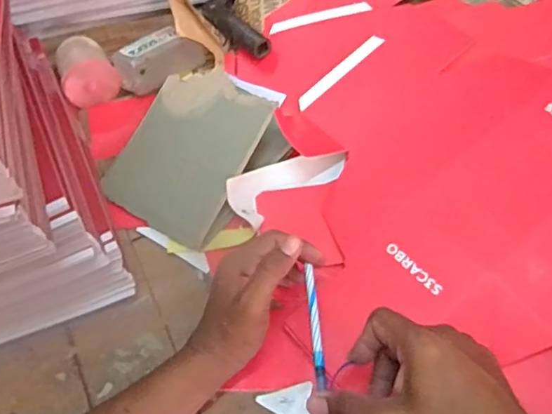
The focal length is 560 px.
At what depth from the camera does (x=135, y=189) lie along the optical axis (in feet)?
1.92

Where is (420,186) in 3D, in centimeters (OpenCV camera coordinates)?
(14.5, -2.1, 55.6)

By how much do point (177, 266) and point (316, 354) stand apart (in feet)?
0.61

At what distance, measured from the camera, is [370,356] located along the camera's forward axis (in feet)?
1.32

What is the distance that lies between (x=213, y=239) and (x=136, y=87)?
0.23 meters

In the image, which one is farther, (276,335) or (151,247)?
(151,247)

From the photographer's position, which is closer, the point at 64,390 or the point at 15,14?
the point at 64,390

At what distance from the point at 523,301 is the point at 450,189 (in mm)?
126

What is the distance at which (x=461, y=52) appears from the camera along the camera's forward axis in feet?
2.02

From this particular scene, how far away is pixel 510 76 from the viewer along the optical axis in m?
0.59

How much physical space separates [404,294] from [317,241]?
0.10 metres

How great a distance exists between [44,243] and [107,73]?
12.47 inches

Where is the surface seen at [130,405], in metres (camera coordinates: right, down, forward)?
(-0.107, 0.147, 0.411)

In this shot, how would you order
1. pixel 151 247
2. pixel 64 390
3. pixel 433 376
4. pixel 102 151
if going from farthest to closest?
pixel 102 151 > pixel 151 247 > pixel 64 390 > pixel 433 376

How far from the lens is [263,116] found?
57.9 centimetres

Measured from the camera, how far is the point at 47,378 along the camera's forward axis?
1.571 ft

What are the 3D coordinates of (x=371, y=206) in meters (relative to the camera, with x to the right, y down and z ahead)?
(0.096, 0.000, 0.558)

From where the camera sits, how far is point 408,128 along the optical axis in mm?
592

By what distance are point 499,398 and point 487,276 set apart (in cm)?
17.0

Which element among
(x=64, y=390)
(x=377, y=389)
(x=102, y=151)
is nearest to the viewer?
(x=377, y=389)

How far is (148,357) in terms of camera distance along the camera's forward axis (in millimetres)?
493

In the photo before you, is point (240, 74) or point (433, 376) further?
point (240, 74)

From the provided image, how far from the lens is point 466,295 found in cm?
49.4
